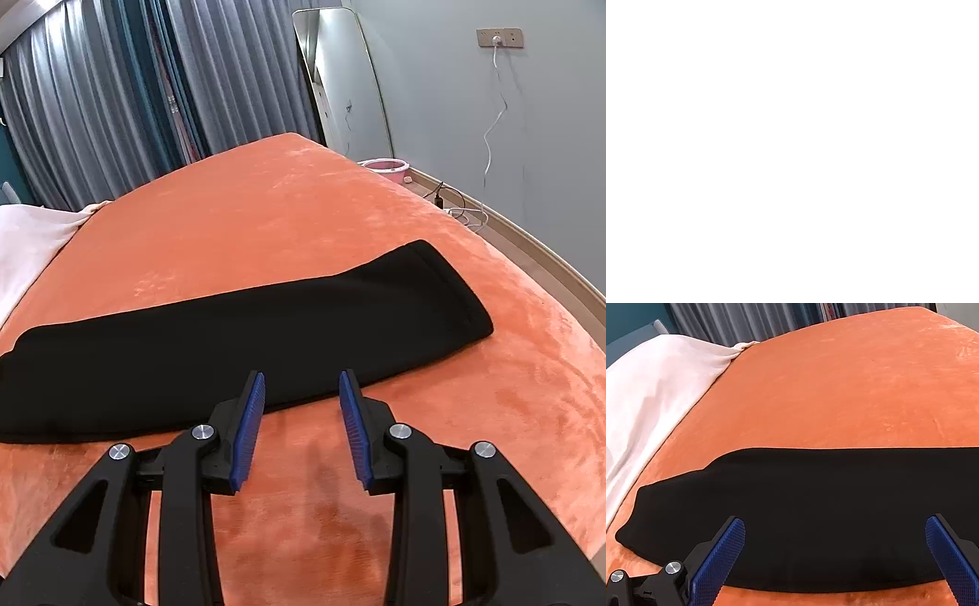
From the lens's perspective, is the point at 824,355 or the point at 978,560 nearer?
the point at 978,560

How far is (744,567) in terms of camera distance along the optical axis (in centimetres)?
25.0

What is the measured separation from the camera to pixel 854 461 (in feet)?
1.019

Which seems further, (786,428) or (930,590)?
(786,428)

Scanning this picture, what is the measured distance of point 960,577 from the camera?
0.202ft

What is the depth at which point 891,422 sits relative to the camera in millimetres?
363

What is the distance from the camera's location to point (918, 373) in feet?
1.498

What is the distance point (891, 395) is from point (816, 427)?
0.164 m

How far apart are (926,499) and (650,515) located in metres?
0.475

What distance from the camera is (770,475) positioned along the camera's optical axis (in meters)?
0.349

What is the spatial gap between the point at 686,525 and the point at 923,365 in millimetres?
612

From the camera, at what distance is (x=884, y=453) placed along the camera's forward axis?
300 millimetres

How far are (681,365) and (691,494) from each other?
77.7cm

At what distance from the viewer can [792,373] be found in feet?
2.362

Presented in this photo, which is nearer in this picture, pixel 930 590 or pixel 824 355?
pixel 930 590

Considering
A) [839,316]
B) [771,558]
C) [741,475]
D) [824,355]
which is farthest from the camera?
[839,316]

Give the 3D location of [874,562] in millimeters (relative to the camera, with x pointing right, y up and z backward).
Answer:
(77, -107, -200)

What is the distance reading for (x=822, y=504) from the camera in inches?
10.93

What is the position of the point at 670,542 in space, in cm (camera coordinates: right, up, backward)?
(-20.6, -13.9, -32.3)

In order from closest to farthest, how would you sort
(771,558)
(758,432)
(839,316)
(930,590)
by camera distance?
1. (930,590)
2. (771,558)
3. (758,432)
4. (839,316)

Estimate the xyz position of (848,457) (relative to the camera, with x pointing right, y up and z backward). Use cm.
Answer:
(7.8, -0.5, -32.0)

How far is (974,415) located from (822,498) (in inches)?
11.34

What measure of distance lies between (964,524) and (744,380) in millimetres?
859
